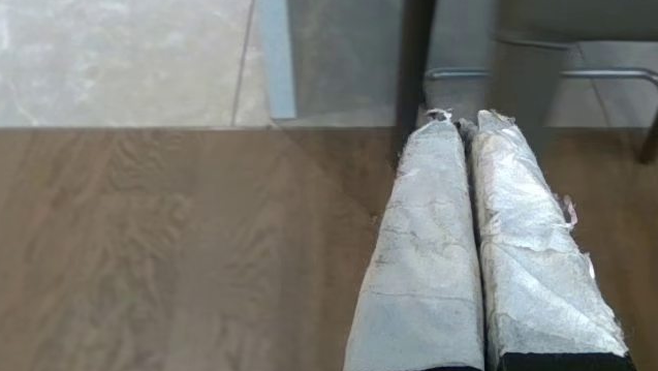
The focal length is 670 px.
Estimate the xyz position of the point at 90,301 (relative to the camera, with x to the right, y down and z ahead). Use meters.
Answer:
(-0.293, 0.144, 0.869)

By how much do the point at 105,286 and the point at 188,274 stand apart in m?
0.10

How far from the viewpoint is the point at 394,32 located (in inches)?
47.94

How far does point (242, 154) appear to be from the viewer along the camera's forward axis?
102.6cm

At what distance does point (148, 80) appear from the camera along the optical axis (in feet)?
3.73

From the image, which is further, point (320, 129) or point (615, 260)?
point (320, 129)

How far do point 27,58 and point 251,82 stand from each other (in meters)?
0.38

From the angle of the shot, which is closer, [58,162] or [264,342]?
[264,342]

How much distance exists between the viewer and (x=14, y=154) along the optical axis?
1032 millimetres

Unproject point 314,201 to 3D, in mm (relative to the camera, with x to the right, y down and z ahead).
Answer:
(-18, 22, 964)

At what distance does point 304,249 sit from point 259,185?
130 millimetres

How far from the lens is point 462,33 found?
3.973ft

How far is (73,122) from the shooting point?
107.2cm

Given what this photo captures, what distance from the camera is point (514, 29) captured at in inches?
13.37

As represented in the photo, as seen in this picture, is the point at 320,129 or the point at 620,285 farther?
the point at 320,129

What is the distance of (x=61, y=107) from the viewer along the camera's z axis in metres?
1.09

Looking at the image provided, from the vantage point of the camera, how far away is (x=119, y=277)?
890 millimetres

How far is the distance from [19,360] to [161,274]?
0.18 m

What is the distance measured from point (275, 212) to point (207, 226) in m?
0.09

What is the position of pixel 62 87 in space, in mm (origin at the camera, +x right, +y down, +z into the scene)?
(-425, -159, 1127)

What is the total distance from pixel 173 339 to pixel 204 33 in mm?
599
